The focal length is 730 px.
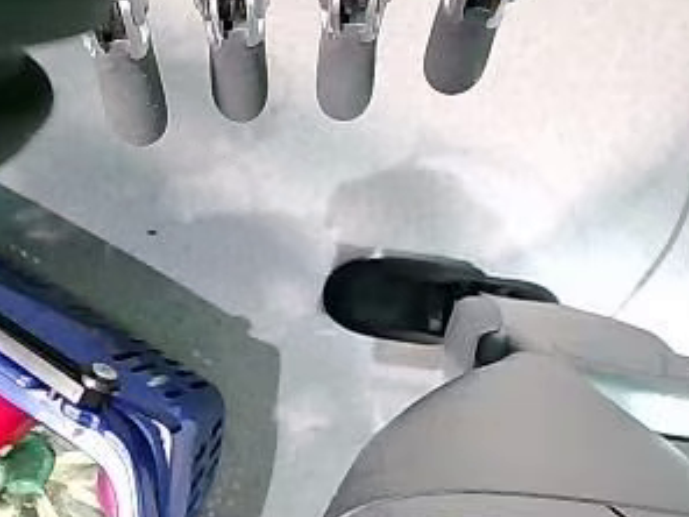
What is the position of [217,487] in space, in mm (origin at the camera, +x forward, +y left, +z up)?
(642, 113, -203)

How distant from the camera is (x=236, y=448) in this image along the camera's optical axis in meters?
0.64

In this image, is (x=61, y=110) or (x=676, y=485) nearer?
(x=676, y=485)

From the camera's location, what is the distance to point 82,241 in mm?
631

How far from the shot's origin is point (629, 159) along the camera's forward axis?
1.918 ft

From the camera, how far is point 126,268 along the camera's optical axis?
2.059 ft

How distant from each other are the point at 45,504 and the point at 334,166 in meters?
0.34

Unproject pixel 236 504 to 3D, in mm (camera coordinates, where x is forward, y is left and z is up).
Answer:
(642, 96, -218)

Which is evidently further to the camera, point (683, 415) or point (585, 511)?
point (683, 415)

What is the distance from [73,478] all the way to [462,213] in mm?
354

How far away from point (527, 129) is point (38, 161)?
1.353 ft

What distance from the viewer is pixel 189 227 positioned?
621mm

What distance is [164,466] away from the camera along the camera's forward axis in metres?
0.33

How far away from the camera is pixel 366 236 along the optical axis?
2.003 feet

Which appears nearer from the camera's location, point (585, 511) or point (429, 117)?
point (585, 511)

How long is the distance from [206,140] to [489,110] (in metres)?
0.23

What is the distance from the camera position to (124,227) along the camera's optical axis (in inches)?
24.65

